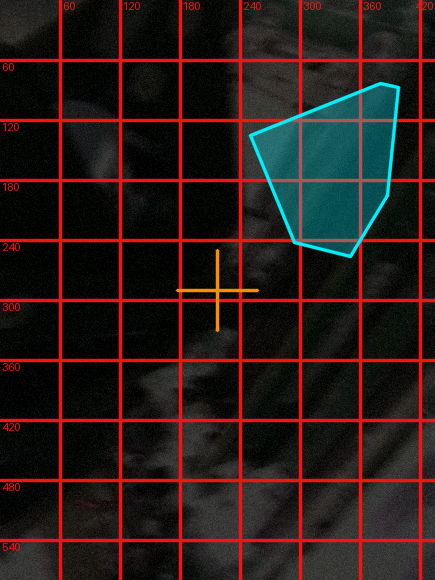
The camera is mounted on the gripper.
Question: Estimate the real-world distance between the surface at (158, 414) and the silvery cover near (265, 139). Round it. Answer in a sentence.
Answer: Going straight from the surface at (158, 414) to the silvery cover near (265, 139) covers 0.12 m.

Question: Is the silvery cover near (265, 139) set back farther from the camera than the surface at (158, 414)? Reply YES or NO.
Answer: NO

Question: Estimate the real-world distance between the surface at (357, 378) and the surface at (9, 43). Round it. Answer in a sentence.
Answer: Between the surface at (357, 378) and the surface at (9, 43), the distance is 0.12 m.

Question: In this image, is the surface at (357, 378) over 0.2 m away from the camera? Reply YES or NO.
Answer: NO

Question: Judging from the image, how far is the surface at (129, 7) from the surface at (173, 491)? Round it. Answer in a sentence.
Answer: The distance separating the surface at (129, 7) and the surface at (173, 491) is roughly 0.17 m.

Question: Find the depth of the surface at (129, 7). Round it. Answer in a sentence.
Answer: Along the camera's viewing axis, the surface at (129, 7) is 0.06 m out.

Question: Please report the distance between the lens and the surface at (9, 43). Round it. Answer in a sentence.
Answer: In camera coordinates, the surface at (9, 43) has a depth of 0.06 m.

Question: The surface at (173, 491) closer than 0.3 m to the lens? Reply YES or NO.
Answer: YES

